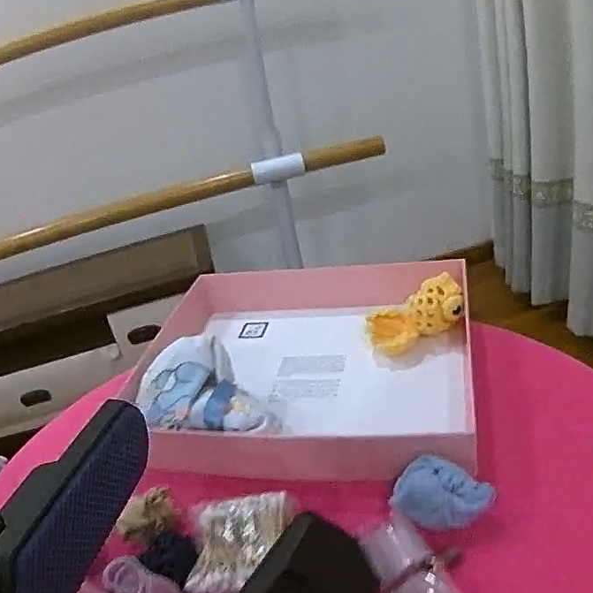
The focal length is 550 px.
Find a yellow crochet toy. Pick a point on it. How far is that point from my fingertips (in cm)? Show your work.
Where the fingertips would meet: at (379, 403), depth: about 12.9 cm
Yellow crochet toy: at (435, 306), depth: about 47.2 cm
Ahead = object depth - fingertip depth = 47.2 - 12.9 = 34.3 cm
Right of the fingertips: about 5.1 cm
Down from the fingertips: about 1.0 cm
Straight-line distance = sqrt(ahead^2 + right^2 + down^2) = sqrt(34.3^2 + 5.1^2 + 1.0^2) = 34.7 cm
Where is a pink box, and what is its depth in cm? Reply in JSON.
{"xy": [411, 401], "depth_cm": 42.1}
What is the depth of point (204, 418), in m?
0.36
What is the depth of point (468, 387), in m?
0.40
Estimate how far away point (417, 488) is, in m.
0.30
